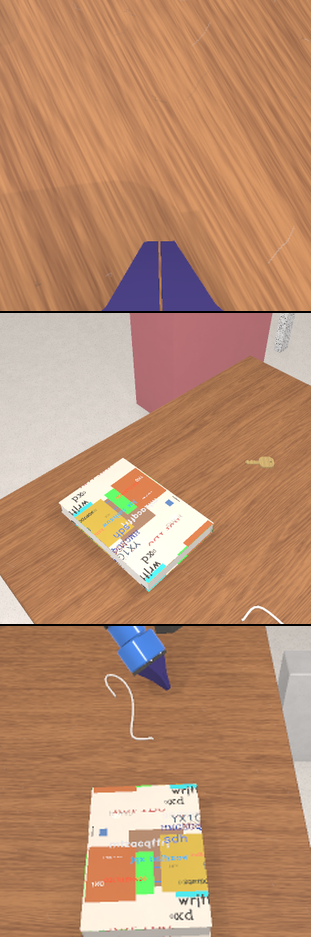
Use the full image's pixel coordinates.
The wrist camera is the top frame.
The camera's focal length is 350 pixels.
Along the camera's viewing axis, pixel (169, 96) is 0.118 m out.
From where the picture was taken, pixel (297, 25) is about 0.136 m away.
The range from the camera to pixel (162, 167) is 0.110 m.
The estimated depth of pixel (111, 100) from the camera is 0.114 m.
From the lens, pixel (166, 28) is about 0.126 m away.
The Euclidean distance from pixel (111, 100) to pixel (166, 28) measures 0.035 m.
